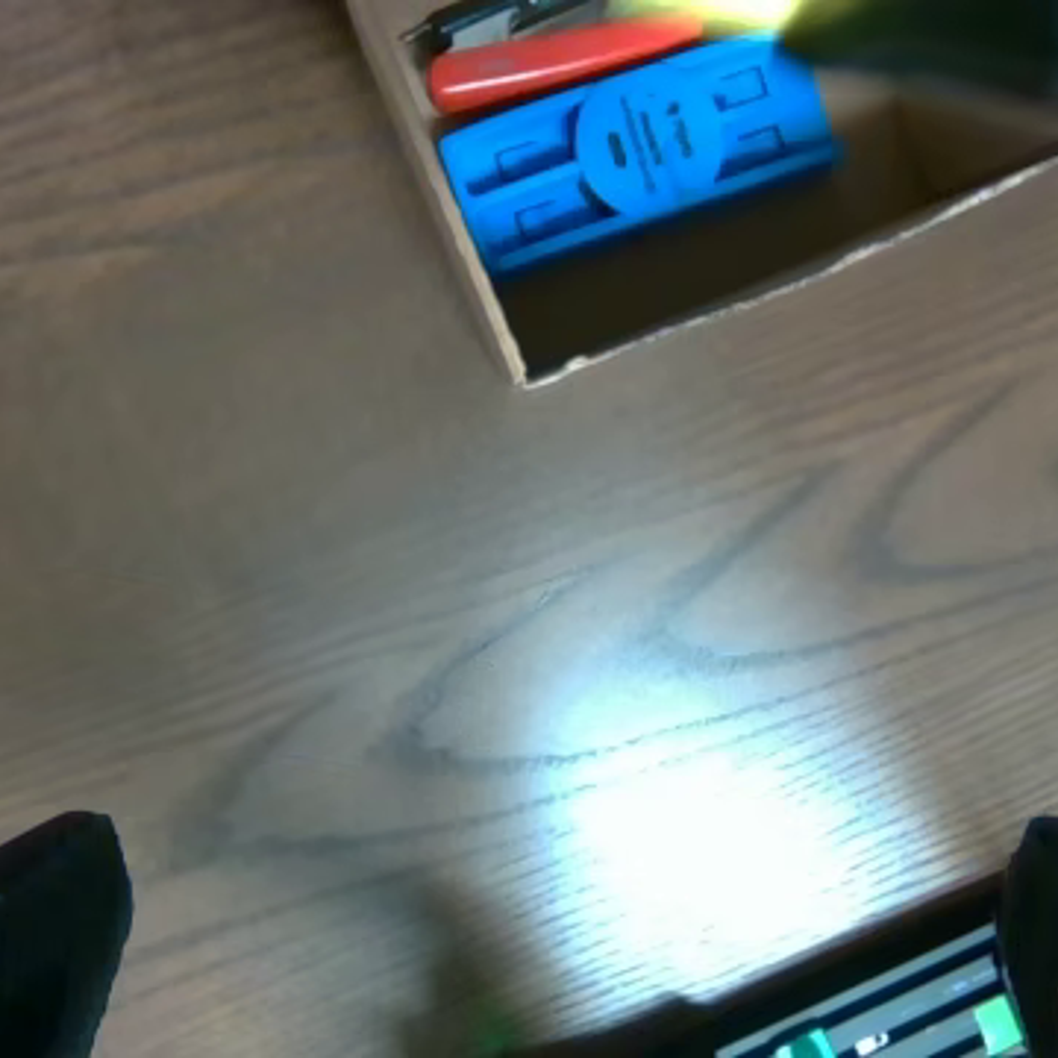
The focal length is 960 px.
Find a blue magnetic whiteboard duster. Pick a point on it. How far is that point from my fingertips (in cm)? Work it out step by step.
Where the fingertips would meet: pixel (546, 867), depth ≈ 9.5 cm
Blue magnetic whiteboard duster: pixel (671, 136), depth ≈ 34.0 cm
Forward = object depth - fingertip depth = 34.0 - 9.5 = 24.5 cm
Right of the fingertips ≈ 4.2 cm
Down from the fingertips ≈ -17.4 cm
Straight-line distance = √(forward² + right² + down²) = √(24.5² + 4.2² + (-17.4)²) = 30.3 cm
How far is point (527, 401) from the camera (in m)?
0.38
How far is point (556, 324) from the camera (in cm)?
37.1
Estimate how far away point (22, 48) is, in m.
0.34
